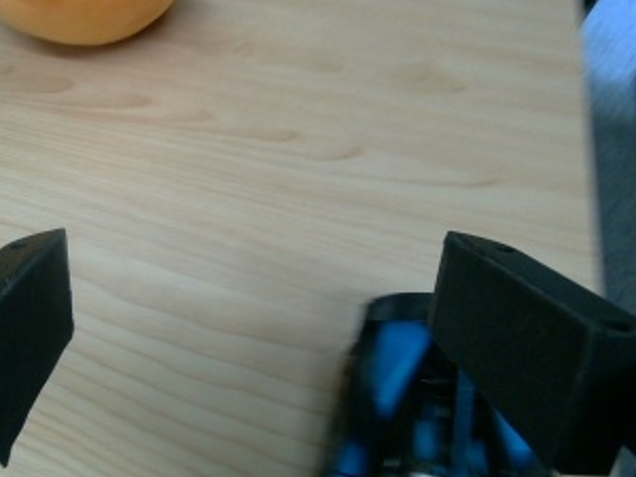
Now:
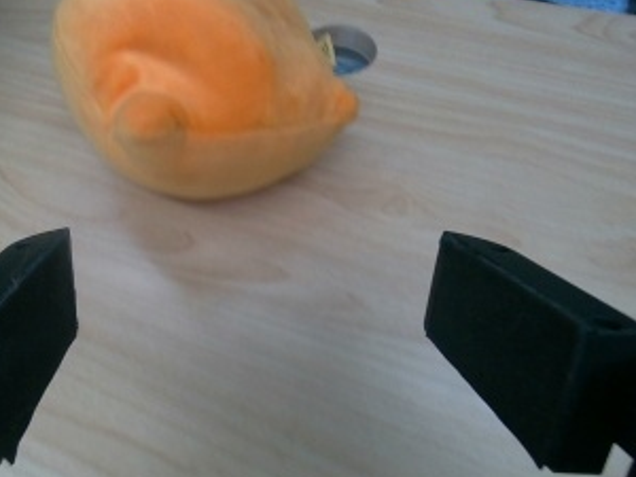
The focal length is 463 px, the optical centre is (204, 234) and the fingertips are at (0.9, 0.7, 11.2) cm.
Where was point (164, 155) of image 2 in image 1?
out of view
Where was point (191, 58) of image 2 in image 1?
out of view
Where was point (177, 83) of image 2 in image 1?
out of view
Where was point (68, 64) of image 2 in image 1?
out of view
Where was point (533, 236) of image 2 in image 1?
[354, 63]
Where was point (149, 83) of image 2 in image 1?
out of view
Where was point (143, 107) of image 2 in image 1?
out of view
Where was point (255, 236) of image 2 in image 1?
[125, 77]
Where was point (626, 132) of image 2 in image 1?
out of view
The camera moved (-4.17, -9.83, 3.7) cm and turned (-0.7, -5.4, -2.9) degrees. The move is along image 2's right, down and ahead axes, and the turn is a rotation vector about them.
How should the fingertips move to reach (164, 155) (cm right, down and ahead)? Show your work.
In image 1: out of view, so can't triangulate
Estimated depth ≈ 18.2 cm
Right of the camera = (x - centre x) · depth / focal length = (164 - 204) · 18.2 / 463 = -1.6 cm
Down from the camera = (y - centre y) · depth / focal length = (155 - 234) · 18.2 / 463 = -3.1 cm
From the fingertips = (right, down, depth) - fingertips = (-1.6, -3.1, 18.2) - (0.9, 0.7, 11.2) = (-2.5, -3.8, 7.0) cm
Is that point where the fingertips would close? no
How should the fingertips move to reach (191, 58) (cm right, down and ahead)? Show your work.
In image 1: out of view, so can't triangulate
Estimated depth ≈ 17.3 cm
Right of the camera = (x - centre x) · depth / focal length = (191 - 204) · 17.3 / 463 = -0.5 cm
Down from the camera = (y - centre y) · depth / focal length = (58 - 234) · 17.3 / 463 = -6.6 cm
From the fingertips = (right, down, depth) - fingertips = (-0.5, -6.6, 17.3) - (0.9, 0.7, 11.2) = (-1.4, -7.3, 6.1) cm
Is that point where the fingertips would close? no
